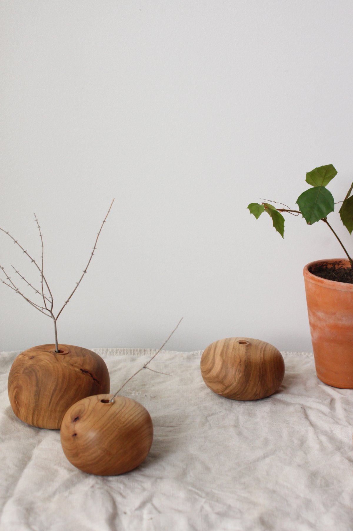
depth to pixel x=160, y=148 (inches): 37.9
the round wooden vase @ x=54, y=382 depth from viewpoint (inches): 30.5
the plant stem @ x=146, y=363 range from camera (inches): 30.4
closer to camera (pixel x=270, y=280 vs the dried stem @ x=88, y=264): dried stem @ x=88, y=264
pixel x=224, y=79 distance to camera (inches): 36.9
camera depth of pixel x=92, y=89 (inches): 36.9
